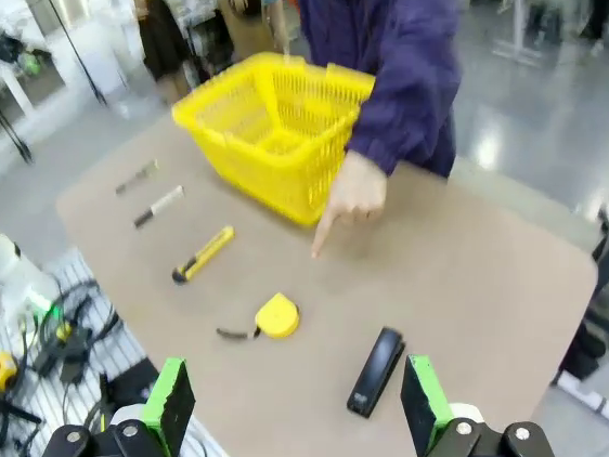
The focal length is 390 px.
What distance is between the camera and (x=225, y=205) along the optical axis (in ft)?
2.59

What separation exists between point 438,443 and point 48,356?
0.96 meters

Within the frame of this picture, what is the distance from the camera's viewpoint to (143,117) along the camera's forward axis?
3.08 m

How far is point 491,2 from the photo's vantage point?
365.9 centimetres

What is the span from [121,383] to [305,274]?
0.45 meters

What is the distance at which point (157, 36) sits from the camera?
2.04m

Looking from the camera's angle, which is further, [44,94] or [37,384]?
[44,94]

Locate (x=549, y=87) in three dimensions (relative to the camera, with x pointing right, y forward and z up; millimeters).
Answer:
(1807, 2372, 1050)

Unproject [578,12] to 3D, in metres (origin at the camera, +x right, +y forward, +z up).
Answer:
(3.181, 3.253, 2.526)

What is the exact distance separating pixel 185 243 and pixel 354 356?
401 millimetres

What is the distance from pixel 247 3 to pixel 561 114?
208.6 centimetres

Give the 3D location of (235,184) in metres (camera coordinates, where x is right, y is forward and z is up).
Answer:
(-0.143, 0.808, 0.092)

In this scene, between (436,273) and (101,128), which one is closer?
(436,273)

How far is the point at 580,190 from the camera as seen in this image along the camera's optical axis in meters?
1.74

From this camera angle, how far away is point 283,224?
721 mm

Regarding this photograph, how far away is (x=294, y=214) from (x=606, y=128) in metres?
2.50

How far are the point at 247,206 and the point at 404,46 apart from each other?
0.43 meters

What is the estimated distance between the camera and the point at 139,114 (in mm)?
3150

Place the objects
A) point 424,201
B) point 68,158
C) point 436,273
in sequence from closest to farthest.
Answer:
point 436,273 < point 424,201 < point 68,158

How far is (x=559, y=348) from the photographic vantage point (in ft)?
1.50

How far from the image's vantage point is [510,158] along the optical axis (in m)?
1.98

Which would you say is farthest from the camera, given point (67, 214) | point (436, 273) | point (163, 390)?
point (67, 214)

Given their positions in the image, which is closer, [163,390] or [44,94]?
[163,390]
